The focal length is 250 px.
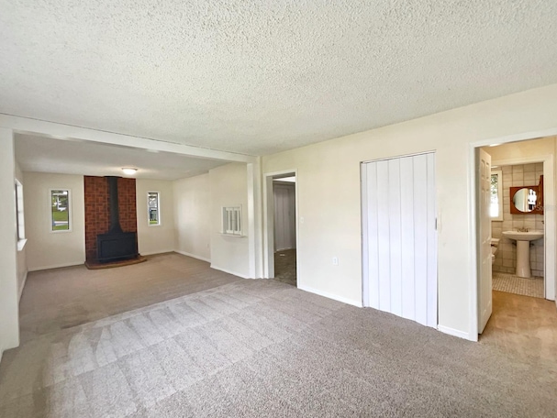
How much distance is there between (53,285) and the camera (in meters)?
4.76

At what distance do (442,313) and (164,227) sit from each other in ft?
25.6

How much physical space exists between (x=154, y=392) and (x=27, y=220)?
657 centimetres

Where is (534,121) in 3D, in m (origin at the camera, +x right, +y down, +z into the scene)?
(2.23, -0.76, 2.15)

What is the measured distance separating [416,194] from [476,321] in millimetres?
1422

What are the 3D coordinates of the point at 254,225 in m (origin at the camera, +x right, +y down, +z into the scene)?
(-0.47, 0.32, 4.90)

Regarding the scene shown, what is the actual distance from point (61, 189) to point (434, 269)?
8319mm

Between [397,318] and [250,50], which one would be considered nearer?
[250,50]

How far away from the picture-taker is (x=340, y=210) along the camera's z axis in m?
3.64

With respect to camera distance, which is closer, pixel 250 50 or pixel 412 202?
pixel 250 50

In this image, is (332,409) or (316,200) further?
(316,200)

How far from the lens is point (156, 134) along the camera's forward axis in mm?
3261

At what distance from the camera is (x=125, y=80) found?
185 cm

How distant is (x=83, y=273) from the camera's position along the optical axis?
18.5 ft

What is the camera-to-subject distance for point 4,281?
2442mm

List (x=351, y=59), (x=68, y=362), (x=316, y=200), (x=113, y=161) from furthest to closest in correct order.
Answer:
(x=113, y=161)
(x=316, y=200)
(x=68, y=362)
(x=351, y=59)

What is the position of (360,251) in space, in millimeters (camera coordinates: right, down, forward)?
(1138, 592, 3434)

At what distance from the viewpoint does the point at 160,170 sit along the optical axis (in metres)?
6.17

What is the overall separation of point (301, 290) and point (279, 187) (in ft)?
15.4

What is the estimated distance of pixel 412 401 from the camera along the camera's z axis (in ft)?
5.72

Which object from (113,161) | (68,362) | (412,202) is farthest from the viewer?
(113,161)

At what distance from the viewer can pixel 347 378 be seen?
1.99 m

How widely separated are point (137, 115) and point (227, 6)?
6.07 feet
